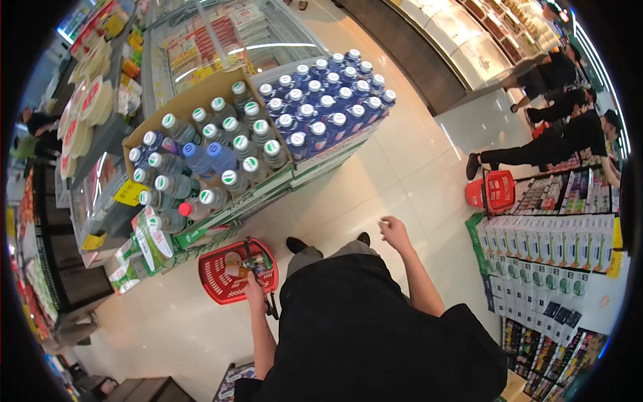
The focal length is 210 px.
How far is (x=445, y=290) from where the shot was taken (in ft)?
4.96

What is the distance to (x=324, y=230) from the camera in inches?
56.13

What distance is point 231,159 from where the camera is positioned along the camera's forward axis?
51.8cm

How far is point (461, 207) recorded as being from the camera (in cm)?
151.6

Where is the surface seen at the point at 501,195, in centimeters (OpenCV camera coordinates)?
(167.8, -8.3, 135.8)

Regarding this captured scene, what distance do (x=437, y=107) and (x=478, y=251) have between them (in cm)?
133.2

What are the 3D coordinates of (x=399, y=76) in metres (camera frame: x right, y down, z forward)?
(0.727, -1.186, 1.536)

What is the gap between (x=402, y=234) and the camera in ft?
1.76

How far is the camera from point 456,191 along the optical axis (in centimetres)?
152.4

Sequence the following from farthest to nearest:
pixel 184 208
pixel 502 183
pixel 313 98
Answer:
pixel 502 183 → pixel 313 98 → pixel 184 208

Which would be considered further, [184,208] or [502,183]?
[502,183]

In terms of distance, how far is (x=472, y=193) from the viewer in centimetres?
140.9

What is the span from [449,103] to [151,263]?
7.081 ft

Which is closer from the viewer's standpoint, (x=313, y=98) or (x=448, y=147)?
(x=313, y=98)

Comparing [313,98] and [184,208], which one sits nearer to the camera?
[184,208]

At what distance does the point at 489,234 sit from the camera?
1253 millimetres

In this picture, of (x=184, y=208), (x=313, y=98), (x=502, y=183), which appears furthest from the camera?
(x=502, y=183)

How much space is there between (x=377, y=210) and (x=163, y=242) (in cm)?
135.6

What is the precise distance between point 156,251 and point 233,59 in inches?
40.99

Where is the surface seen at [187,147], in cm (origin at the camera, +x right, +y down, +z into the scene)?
(-31.2, -13.4, 39.7)

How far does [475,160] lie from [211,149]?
79.11 inches

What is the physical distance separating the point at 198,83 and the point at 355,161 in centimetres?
124.7

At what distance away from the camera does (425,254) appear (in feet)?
4.80
